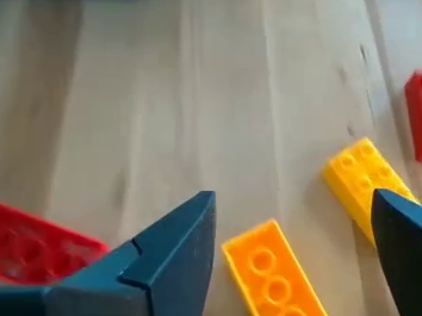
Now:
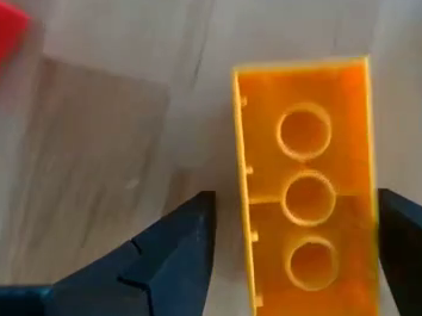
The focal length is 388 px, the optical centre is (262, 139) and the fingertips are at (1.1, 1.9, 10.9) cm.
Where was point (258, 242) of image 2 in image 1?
out of view
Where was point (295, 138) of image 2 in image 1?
[260, 265]
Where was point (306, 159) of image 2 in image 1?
[269, 273]
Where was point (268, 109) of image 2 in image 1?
[240, 255]
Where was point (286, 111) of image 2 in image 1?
[251, 254]
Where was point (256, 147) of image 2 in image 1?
[245, 276]
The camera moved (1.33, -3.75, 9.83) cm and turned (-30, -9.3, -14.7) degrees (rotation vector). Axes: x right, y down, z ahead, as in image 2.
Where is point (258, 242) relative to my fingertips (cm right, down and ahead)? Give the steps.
Match in image 1: out of view, so can't triangulate
Depth ≈ 9.5 cm
Right of the camera = (x − centre x) × depth / focal length = (258 − 262) × 9.5 / 388 = -0.1 cm
Down from the camera = (y − centre y) × depth / focal length = (242 − 139) × 9.5 / 388 = 2.5 cm
From the fingertips = (right, down, depth) − fingertips = (-0.1, 2.5, 9.5) − (1.1, 1.9, 10.9) = (-1.2, 0.6, -1.4) cm
Is that point where the fingertips would close? yes
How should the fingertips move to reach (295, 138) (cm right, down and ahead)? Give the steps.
Match in image 1: (260, 265)
Lens distortion: small
Corrected for the turn = (260, 265) rotated by (30, 9.3, 14.7) degrees = (318, 62)
Disparity in y = 62 − 138 = -76 px
Pixels from centre = 62 − 139 = -77 px
Depth = (focal length × move down − pixels from centre × move ahead) / disparity = (388 × (-3.75) − (-77) × 9.83) / (-76) = (-1455 − (-756.91)) / (-76) = -698.09 / (-76) = 9.2 cm
Right of the camera = (x − centre x) × depth / focal length = (295 − 262) × 9.2 / 388 = 0.8 cm
Down from the camera = (y − centre y) × depth / focal length = (138 − 139) × 9.2 / 388 = 0.0 cm
From the fingertips = (right, down, depth) − fingertips = (0.8, 0.0, 9.2) − (1.1, 1.9, 10.9) = (-0.3, -1.9, -1.7) cm
Is that point where the fingertips would close? no
